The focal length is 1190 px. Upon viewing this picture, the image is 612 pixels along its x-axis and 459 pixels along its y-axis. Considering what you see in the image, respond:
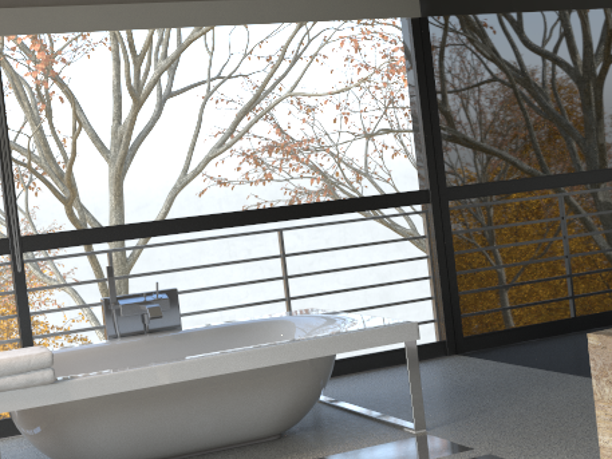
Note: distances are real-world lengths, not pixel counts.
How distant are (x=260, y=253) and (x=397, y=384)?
94.1 inches

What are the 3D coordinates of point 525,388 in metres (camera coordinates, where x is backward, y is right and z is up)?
(-6.15, 1.15, -0.83)

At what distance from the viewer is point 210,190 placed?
8773 millimetres

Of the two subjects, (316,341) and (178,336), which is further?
(178,336)

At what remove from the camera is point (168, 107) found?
28.5 ft

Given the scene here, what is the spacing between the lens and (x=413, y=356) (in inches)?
213

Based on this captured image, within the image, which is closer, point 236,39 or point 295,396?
point 295,396

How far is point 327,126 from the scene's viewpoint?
9.26 metres

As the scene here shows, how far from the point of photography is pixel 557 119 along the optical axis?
622 cm

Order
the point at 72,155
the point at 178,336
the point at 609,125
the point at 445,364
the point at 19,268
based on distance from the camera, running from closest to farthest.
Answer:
the point at 609,125 < the point at 178,336 < the point at 19,268 < the point at 445,364 < the point at 72,155

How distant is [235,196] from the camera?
8809 millimetres

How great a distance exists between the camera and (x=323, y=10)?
7.28 metres

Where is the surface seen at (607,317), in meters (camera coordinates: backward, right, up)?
(-6.01, 1.55, -0.45)

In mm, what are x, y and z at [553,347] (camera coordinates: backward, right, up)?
(-6524, 1375, -655)

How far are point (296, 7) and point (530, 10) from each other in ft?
5.11

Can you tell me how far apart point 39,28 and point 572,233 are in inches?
123

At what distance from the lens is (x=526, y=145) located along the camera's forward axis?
6537 mm

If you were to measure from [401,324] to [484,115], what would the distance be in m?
2.00

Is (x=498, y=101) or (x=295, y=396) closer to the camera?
(x=295, y=396)

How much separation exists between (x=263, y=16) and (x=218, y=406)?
108 inches

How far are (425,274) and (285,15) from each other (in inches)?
126

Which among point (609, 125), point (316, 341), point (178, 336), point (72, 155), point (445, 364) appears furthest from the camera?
point (72, 155)

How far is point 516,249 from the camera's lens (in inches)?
267
